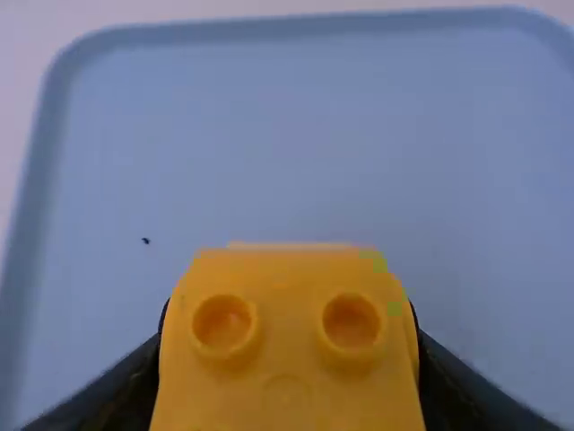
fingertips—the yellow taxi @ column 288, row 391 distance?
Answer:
I estimate 28 mm.
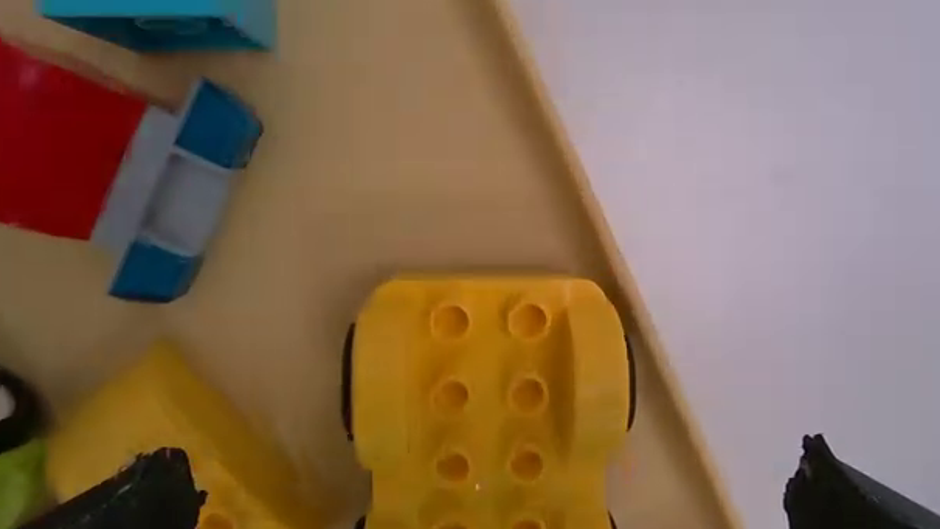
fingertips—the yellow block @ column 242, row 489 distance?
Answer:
I estimate 68 mm.
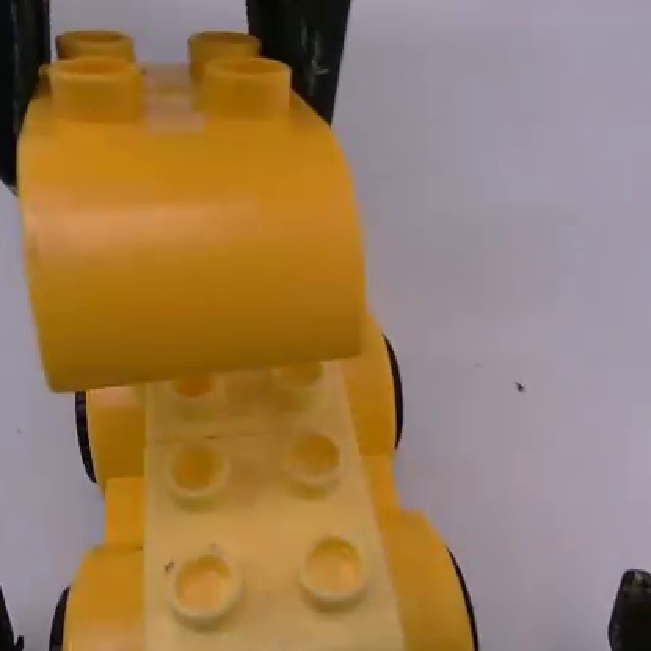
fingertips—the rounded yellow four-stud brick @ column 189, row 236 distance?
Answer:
I estimate 62 mm.
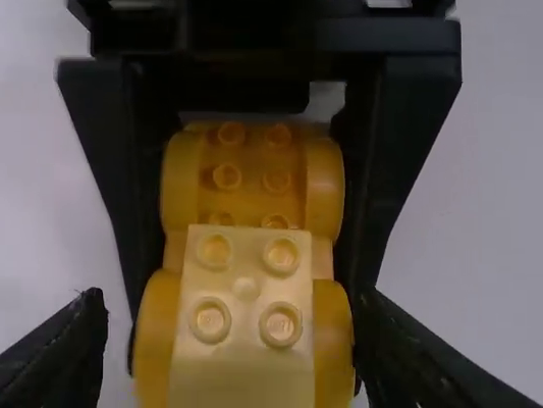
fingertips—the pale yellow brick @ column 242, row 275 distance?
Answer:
I estimate 9 mm.
